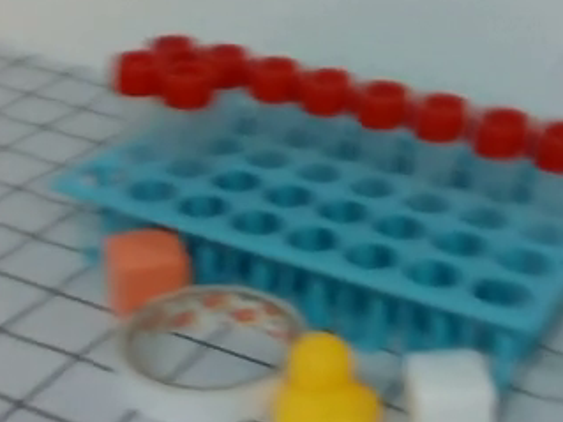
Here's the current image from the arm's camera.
How far away from the viewer does the spot at 78,34 sit? Reply in plain English.

In camera coordinates, the spot at 78,34 has a depth of 77.3 cm.

Relative to the camera, is the spot at 189,145 nearer than the spot at 299,29?

yes

State how much farther from the camera the spot at 366,76 is than the spot at 276,113. Reply in plain English.

Depth-wise, the spot at 366,76 exceeds the spot at 276,113 by 13.6 cm.

Find the real distance, not the image one, between the spot at 143,207 and the spot at 189,145. Reply in plain English.

The actual distance between the spot at 143,207 and the spot at 189,145 is close to 5.5 cm.

How far are the spot at 78,34 and the spot at 366,76 from each other? Reply in plain English.

The spot at 366,76 lies at a distance from the spot at 78,34 of about 22.5 cm.

what is distance of the spot at 143,207 to the camera
Reply in plain English.

In this image, the depth of the spot at 143,207 is roughly 50.7 cm.

Estimate depth: the spot at 136,55. Reply in plain English.

The depth at the spot at 136,55 is 52.6 cm.

If I drew a straight line from the spot at 136,55 to the spot at 299,29, how long would it be? Reply in plain English.

The distance separating the spot at 136,55 and the spot at 299,29 is roughly 18.1 cm.

